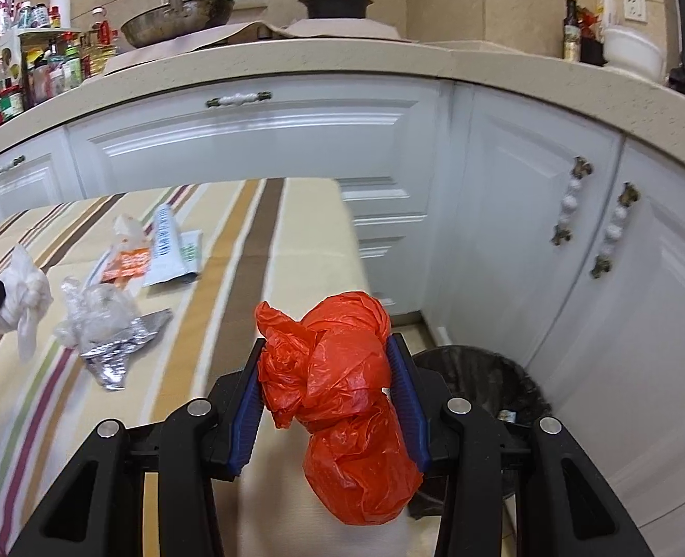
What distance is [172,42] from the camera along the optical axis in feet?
1.614

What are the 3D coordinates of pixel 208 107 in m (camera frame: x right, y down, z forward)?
(-0.231, -0.298, 0.461)

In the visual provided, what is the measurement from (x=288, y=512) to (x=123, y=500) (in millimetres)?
101

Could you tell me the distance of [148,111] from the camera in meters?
0.450

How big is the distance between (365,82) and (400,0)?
71.7 centimetres

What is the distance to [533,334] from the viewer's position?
43.5 centimetres

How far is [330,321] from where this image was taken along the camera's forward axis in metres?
0.113

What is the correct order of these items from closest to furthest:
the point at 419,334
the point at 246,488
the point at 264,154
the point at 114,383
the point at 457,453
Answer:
the point at 457,453 < the point at 246,488 < the point at 114,383 < the point at 264,154 < the point at 419,334

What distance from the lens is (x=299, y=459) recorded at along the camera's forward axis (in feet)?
0.475

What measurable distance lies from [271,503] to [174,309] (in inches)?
6.64

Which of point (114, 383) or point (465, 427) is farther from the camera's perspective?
point (114, 383)

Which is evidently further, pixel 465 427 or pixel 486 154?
pixel 486 154

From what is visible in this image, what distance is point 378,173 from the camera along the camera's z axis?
0.637m

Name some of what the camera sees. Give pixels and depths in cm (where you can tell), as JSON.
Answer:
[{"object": "knotted orange plastic bag", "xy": [350, 401], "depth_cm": 9.0}, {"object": "crumpled white tissue", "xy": [20, 290]}, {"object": "black-lined trash bin", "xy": [485, 376], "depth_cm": 47.7}, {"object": "white cabinets", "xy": [556, 241], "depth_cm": 33.6}]

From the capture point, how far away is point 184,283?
255mm

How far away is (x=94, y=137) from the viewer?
0.447 meters

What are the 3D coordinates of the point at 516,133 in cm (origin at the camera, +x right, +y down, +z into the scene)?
(27.5, -22.2, 40.6)

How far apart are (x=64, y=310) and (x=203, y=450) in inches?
10.99
